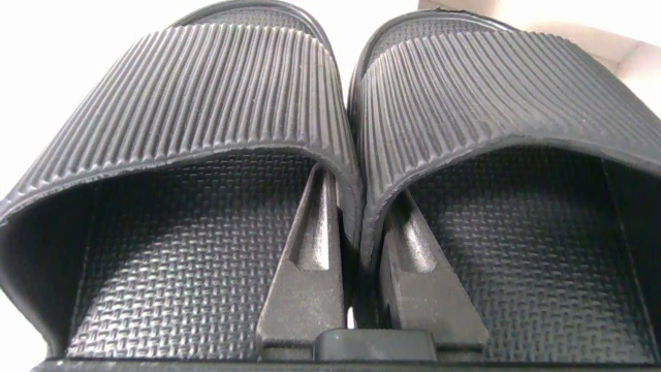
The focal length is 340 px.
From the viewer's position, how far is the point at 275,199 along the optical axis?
0.12 m

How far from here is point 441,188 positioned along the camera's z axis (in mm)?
122

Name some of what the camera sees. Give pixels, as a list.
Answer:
- black slippers (258, 134)

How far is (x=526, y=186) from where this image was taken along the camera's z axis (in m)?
0.13

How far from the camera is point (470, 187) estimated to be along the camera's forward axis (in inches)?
5.03
